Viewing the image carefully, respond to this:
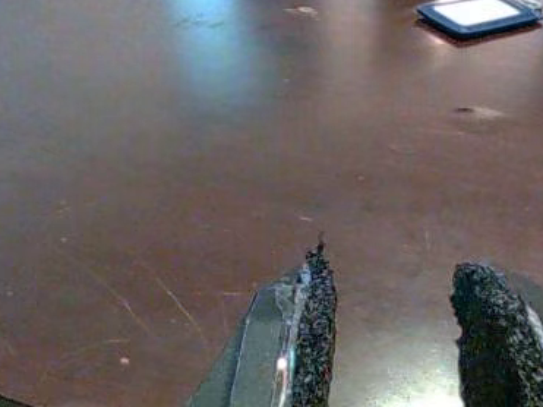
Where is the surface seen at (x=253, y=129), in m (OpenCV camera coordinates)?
(-0.009, -0.045, 0.368)

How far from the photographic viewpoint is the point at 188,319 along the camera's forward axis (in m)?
0.243

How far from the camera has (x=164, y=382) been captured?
0.716 feet

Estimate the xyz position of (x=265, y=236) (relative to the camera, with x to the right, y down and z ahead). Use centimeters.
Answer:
(-0.2, 1.6, 28.3)

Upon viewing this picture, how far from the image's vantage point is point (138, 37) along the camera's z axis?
1.644ft

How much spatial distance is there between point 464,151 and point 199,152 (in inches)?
6.06

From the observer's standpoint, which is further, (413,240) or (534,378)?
(413,240)

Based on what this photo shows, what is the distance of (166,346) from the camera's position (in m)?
0.232

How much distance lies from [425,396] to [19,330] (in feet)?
0.522

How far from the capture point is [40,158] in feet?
1.157

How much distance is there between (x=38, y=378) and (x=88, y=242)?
0.251ft

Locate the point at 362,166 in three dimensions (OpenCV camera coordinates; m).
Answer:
(0.052, -0.020, 0.329)

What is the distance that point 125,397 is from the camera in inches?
8.46

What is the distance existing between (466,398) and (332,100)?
316 mm

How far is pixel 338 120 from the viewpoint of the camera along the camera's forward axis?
373 millimetres

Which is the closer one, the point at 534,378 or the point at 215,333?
the point at 534,378

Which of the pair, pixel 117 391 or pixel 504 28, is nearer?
pixel 117 391

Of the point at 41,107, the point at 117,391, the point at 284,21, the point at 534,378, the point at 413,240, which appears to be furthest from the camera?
the point at 284,21

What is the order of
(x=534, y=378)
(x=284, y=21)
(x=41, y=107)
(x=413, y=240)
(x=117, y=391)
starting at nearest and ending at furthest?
(x=534, y=378), (x=117, y=391), (x=413, y=240), (x=41, y=107), (x=284, y=21)

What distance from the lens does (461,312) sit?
0.339ft

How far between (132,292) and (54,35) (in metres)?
0.327

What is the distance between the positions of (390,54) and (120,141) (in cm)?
21.9

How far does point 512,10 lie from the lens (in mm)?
506
